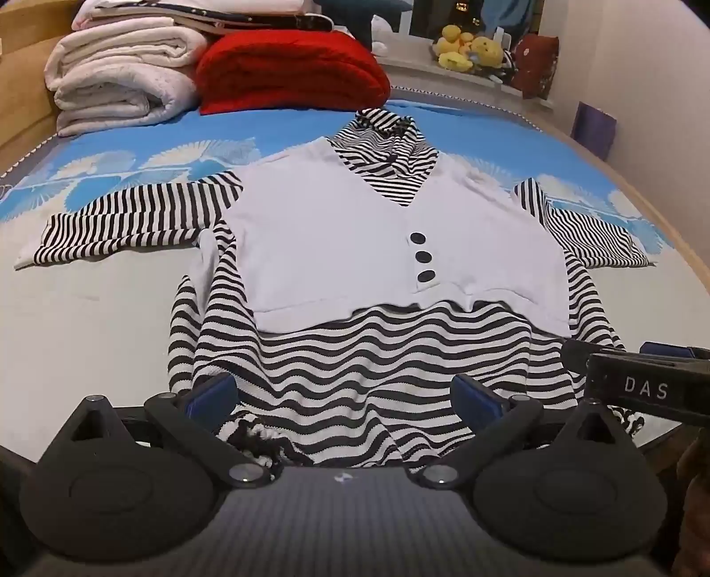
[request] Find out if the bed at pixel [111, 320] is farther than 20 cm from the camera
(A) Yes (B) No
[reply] (A)
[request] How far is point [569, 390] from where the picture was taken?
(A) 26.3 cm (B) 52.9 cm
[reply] (A)
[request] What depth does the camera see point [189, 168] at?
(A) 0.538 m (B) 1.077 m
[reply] (A)
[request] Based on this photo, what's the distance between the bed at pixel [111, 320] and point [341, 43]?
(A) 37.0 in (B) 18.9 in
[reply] (A)
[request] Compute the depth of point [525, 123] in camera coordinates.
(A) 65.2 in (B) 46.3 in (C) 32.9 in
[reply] (B)
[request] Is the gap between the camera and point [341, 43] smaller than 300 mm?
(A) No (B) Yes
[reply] (A)
